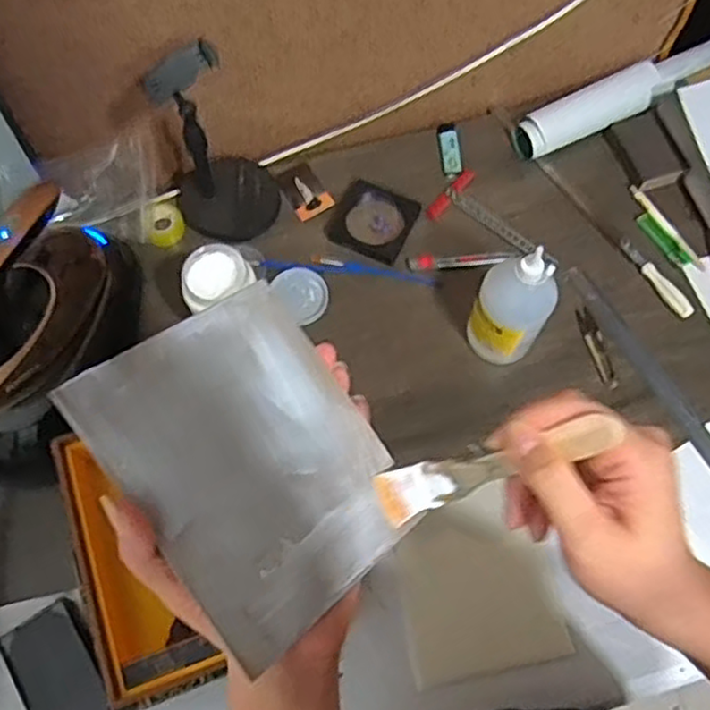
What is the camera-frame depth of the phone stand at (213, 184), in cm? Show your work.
Edges: (165, 56), (248, 240)
True span parallel to the image plane ~ 22.9 cm
Span in pixels = sqrt((248 - 165)**2 + (240 - 56)**2) = 202 px
Focal length ~ 710 px
Distance = focal length * true span / span in pixels = 710 * 22.9 / 202 = 80.5 cm
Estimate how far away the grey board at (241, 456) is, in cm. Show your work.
Edges: (154, 335), (341, 598)
True span parallel to the image plane ~ 16.9 cm
Span in pixels = sqrt((341 - 154)**2 + (598 - 335)**2) = 323 px
Distance = focal length * true span / span in pixels = 710 * 16.9 / 323 = 37.1 cm
